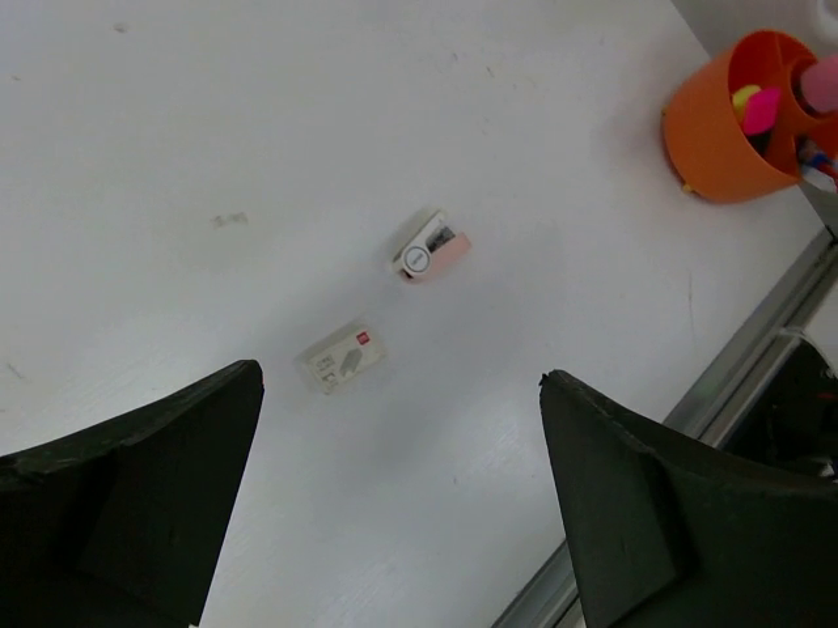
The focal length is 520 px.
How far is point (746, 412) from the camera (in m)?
0.522
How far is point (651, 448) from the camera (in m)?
0.085
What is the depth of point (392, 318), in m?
0.425
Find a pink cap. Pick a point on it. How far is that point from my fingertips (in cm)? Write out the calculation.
Where the fingertips would meet: at (397, 376), depth ≈ 14.9 cm
Pink cap: at (761, 110), depth ≈ 43.5 cm
Forward = object depth − fingertip depth = 43.5 − 14.9 = 28.6 cm
Right of the fingertips ≈ 29.9 cm
Down from the fingertips ≈ -19.5 cm
Distance = √(forward² + right² + down²) = √(28.6² + 29.9² + (-19.5)²) = 45.7 cm
